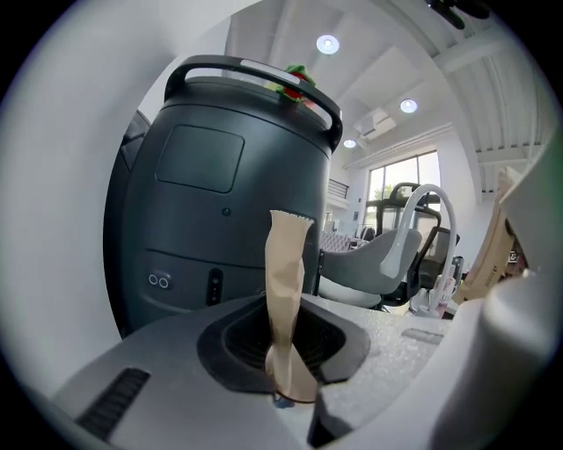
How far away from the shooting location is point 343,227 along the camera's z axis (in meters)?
6.493

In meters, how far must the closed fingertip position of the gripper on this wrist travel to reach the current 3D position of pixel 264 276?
0.177

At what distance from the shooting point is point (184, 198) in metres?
0.208

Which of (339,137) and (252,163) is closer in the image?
(252,163)

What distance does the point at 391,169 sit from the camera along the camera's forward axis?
4369mm

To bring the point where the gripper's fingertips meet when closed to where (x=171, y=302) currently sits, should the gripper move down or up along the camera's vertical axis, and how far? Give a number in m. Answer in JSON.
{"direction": "down", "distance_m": 0.107}

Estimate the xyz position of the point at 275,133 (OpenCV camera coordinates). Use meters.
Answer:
(-0.012, -0.203, 0.256)

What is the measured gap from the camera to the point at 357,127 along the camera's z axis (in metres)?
4.035

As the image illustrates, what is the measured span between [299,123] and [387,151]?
6117 mm

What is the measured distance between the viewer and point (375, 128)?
342.6 centimetres

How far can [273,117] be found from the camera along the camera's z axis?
249 mm

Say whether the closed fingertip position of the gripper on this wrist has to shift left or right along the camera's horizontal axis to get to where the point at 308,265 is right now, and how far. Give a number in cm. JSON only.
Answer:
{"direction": "right", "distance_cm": 6.1}

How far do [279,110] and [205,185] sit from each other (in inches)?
9.45

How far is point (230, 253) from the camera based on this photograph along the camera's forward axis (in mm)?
242

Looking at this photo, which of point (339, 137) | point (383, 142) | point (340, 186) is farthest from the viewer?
point (340, 186)

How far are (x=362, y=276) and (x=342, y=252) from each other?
121 mm

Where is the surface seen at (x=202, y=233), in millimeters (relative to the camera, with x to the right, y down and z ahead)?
(-143, 14, 222)

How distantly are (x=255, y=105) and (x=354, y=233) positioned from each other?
665.0cm

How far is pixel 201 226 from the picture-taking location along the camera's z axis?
0.725 ft

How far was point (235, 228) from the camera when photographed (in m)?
0.242

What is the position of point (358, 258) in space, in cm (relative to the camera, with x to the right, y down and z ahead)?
(28.9, 12.5, 44.8)

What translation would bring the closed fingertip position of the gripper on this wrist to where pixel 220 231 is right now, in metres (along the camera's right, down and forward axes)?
(-0.120, -0.042, 0.123)

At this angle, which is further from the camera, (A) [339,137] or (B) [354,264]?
(B) [354,264]

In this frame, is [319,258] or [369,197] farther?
[369,197]

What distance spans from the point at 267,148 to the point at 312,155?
117mm

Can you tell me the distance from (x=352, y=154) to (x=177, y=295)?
7.512 metres

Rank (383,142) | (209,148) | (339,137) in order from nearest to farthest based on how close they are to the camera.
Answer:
(209,148), (339,137), (383,142)
